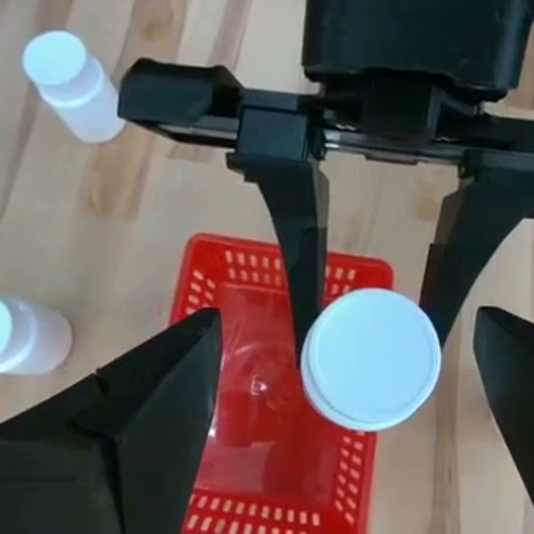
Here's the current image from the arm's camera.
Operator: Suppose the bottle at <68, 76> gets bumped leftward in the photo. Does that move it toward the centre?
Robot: no
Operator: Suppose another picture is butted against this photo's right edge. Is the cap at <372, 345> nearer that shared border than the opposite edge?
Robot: yes
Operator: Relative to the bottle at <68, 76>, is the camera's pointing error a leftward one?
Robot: no
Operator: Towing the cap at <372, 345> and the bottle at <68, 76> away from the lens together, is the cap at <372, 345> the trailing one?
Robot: yes
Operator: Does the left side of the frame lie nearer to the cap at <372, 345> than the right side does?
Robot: no
